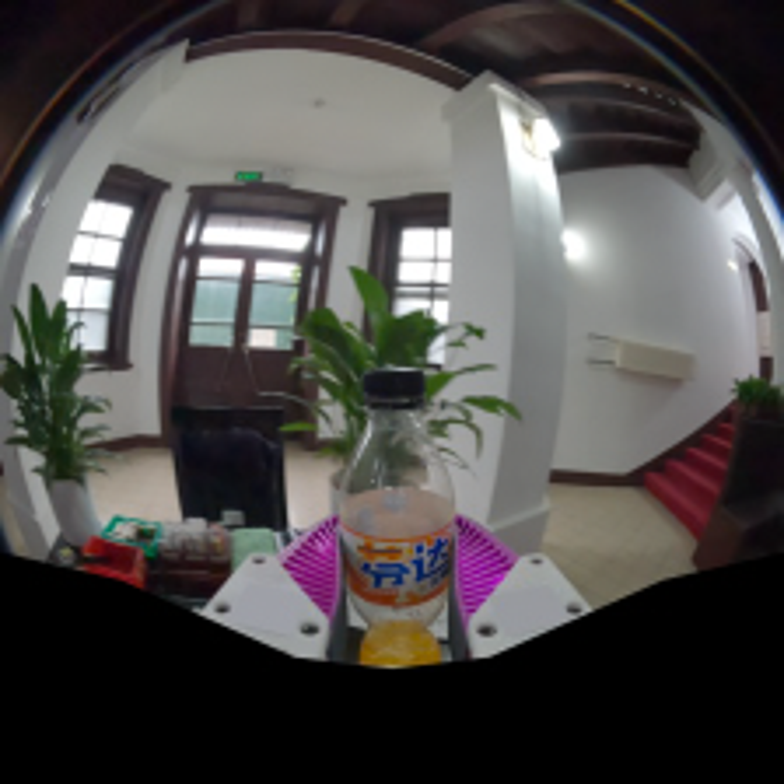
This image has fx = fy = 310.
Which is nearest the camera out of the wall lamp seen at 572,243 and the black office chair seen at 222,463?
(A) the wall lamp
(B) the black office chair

B

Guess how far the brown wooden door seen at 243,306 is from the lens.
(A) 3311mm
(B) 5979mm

A

